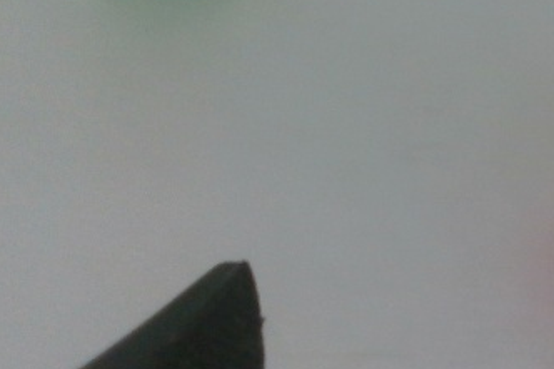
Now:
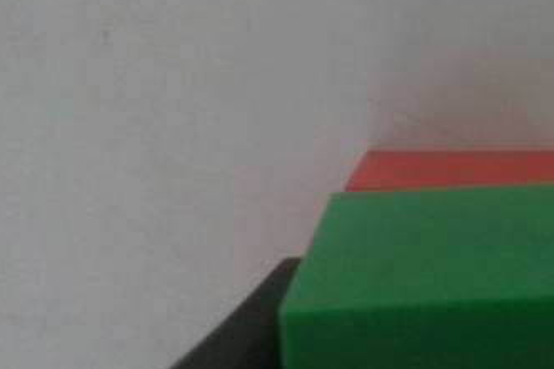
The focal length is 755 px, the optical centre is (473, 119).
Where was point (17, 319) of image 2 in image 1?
[366, 358]
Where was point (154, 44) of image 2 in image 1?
[430, 166]
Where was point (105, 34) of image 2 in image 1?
[400, 165]
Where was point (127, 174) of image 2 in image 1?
[424, 253]
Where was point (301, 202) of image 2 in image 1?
[535, 256]
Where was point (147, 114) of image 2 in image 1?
[432, 212]
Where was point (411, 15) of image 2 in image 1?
out of view
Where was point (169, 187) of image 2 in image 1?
[451, 258]
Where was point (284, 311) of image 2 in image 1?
on the gripper
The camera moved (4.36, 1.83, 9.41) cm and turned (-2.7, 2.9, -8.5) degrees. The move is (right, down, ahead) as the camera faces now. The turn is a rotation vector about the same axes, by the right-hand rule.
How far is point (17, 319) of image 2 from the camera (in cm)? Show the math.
Match in image 1: (366, 358)
Lens distortion: small
With the camera's turn undone = (366, 358) rotated by (2.7, -2.9, 8.5) degrees = (297, 301)
Parallax in x = 297 - 17 = 280 px
Pixels from centre = 297 - 473 = -176 px
Depth = (focal length * move right - pixels from centre * move ahead) / parallax = (755 * 4.36 - (-176) * 9.41) / 280 = (3291.8 - (-1656.16)) / 280 = 4947.96 / 280 = 17.7 cm
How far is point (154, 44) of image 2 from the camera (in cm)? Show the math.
Match in image 1: (430, 166)
Lens distortion: small
With the camera's turn undone = (430, 166) rotated by (2.7, -2.9, 8.5) degrees = (388, 121)
Parallax in x = 388 - 154 = 234 px
Pixels from centre = 388 - 473 = -85 px
Depth = (focal length * move right - pixels from centre * move ahead) / parallax = (755 * 4.36 - (-85) * 9.41) / 234 = (3291.8 - (-799.85)) / 234 = 4091.65 / 234 = 17.5 cm
